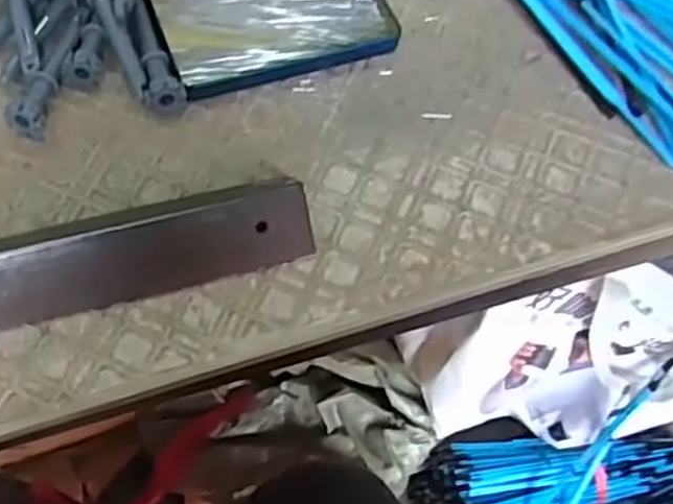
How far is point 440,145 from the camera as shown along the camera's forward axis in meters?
0.417

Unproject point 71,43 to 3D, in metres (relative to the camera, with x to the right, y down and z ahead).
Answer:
(-0.145, -0.114, 0.396)

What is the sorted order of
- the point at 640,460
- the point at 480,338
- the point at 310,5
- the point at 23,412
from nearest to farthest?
the point at 23,412 < the point at 310,5 < the point at 480,338 < the point at 640,460

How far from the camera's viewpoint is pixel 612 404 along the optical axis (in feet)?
2.738

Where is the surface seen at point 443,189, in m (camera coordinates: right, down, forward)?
(0.051, -0.031, 0.404)

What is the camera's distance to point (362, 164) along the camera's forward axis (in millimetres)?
403

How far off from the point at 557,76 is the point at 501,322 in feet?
1.283

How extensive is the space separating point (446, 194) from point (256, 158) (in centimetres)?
9.8

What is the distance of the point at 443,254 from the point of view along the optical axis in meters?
0.385

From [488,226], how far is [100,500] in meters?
0.781

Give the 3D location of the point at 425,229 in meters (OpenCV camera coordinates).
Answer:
(0.041, -0.010, 0.390)

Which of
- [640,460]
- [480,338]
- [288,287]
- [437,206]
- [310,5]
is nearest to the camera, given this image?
[288,287]

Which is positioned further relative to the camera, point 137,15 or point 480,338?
point 480,338

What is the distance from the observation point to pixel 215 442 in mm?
977

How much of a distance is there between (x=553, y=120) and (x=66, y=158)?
25.9 cm

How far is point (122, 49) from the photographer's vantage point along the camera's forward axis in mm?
393

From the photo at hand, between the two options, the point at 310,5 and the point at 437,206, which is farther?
the point at 310,5

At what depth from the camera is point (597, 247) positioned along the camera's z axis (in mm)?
402

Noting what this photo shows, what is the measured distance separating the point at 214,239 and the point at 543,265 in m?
0.161

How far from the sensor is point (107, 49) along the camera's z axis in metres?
0.403

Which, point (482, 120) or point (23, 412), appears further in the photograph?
point (482, 120)

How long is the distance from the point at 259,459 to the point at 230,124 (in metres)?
0.640

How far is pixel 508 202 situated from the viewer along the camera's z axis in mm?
406
